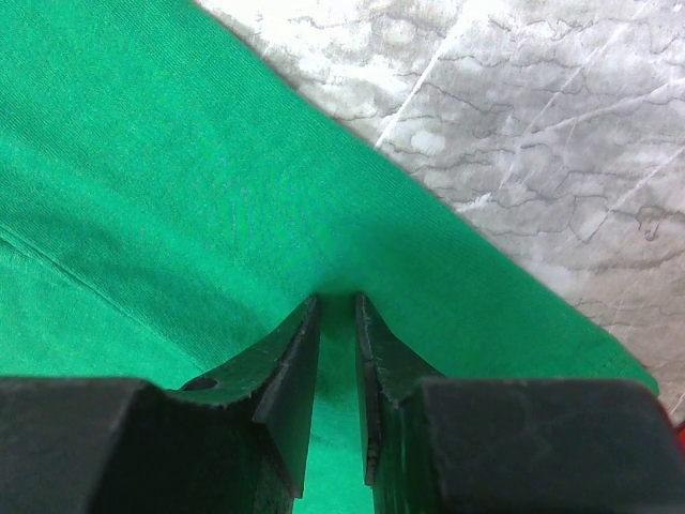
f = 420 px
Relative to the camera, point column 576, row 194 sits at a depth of 0.132 meters.
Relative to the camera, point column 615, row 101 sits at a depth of 0.119 meters.
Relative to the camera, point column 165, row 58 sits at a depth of 0.116 meters.
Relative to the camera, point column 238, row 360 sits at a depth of 0.090 meters.
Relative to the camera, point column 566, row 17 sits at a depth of 0.110 meters.
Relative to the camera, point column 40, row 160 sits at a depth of 0.129 meters.
